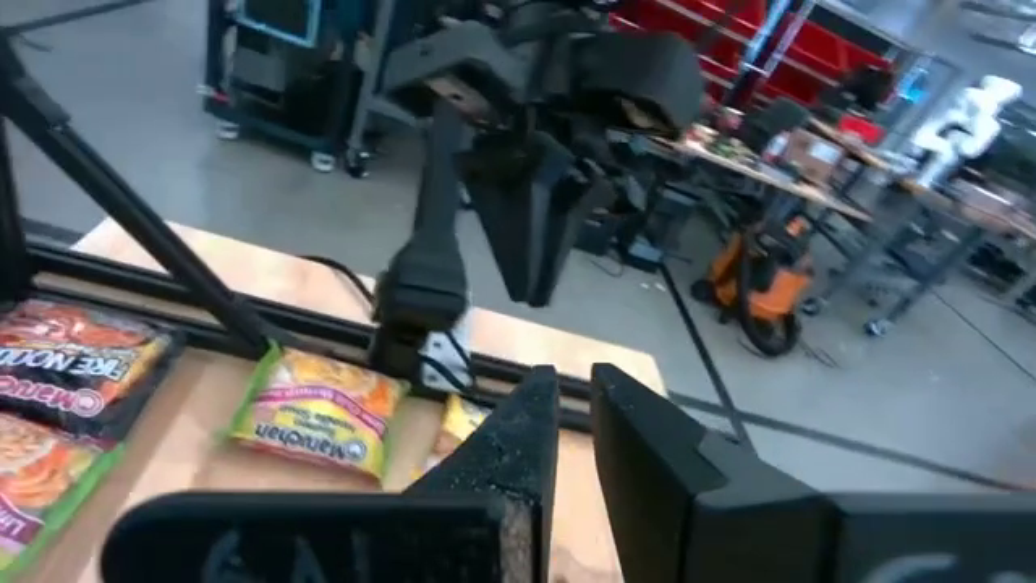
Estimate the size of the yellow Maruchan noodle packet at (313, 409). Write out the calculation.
Actual span ≈ 12.3 cm
Edges: (250, 391), (384, 429)
Span in pixels = √((384 - 250)² + (429 - 391)²) = 139 px
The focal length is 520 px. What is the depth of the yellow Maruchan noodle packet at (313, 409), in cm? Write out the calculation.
Distance from the camera = focal length × actual span / span in pixels = 520 × 12.3 / 139 = 46.0 cm
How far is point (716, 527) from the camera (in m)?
0.052
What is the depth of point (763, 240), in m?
2.767
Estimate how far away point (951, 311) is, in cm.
468.1
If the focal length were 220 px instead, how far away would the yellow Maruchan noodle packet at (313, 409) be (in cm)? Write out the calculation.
Distance from the camera = focal length × actual span / span in pixels = 220 × 12.3 / 139 = 19.5 cm
